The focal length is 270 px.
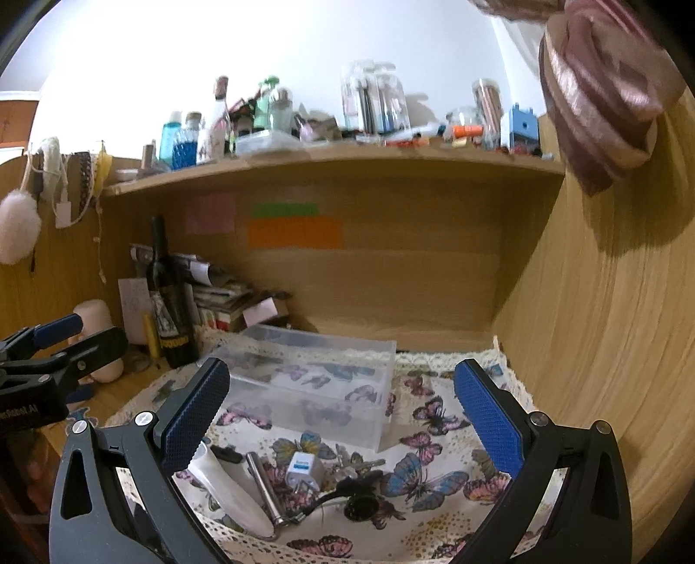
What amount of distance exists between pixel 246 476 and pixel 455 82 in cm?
74.0

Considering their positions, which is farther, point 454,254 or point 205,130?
point 454,254

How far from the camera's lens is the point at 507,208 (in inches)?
16.24

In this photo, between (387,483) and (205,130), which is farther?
(205,130)

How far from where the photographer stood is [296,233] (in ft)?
1.716

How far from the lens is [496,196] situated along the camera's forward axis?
429 millimetres

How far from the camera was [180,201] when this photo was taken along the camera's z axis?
544 millimetres

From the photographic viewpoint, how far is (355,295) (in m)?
0.537

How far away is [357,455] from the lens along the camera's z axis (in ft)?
0.899

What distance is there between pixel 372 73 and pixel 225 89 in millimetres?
261

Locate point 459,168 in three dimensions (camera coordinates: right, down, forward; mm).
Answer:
(154, -155, 300)

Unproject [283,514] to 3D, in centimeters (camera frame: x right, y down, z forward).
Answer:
(-5.4, 21.3, 18.1)

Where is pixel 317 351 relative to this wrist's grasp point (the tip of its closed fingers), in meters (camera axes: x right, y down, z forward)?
(-0.044, 0.078, 0.348)

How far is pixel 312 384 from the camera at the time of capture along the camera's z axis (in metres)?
0.415

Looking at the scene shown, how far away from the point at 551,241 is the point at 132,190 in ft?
2.106

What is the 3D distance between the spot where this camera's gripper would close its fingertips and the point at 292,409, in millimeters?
209

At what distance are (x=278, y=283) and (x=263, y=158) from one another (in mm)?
314

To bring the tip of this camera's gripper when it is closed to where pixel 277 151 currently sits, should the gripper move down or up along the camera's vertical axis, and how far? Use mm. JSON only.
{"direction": "up", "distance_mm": 195}

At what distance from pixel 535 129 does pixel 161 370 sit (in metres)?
0.757

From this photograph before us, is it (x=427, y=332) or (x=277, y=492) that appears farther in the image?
(x=427, y=332)

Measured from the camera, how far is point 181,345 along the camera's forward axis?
1.403 ft

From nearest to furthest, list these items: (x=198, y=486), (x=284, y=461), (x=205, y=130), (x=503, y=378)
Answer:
1. (x=198, y=486)
2. (x=284, y=461)
3. (x=205, y=130)
4. (x=503, y=378)

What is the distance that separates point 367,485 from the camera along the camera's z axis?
0.227 metres

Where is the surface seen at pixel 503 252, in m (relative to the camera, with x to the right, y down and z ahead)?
(0.307, -0.067, 0.439)

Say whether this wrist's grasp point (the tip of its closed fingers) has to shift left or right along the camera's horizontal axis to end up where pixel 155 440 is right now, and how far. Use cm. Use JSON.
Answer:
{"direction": "left", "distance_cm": 5.5}

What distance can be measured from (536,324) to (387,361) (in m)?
0.267

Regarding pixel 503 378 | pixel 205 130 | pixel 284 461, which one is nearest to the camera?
pixel 284 461
